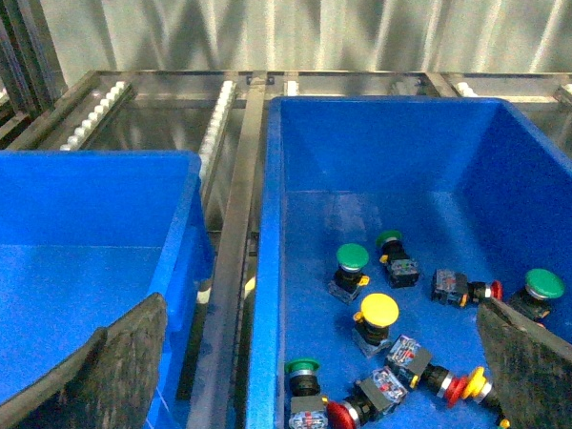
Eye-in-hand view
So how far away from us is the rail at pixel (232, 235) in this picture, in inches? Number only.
20.4

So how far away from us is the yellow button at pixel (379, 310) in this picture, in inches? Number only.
15.8

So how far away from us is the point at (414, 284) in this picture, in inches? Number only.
20.4

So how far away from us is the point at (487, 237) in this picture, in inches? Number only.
23.0

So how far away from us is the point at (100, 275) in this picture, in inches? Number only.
20.6

